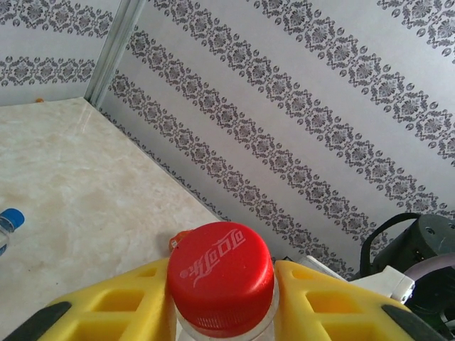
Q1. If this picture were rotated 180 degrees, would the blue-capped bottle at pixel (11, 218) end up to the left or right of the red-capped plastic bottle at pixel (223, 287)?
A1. Right.

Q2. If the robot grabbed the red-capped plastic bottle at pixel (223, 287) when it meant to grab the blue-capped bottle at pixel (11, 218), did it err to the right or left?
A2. Right.

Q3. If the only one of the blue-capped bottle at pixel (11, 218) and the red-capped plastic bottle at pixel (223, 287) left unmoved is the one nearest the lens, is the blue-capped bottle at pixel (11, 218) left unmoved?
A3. No.

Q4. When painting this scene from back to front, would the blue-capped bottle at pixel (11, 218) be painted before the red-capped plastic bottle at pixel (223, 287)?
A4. Yes.

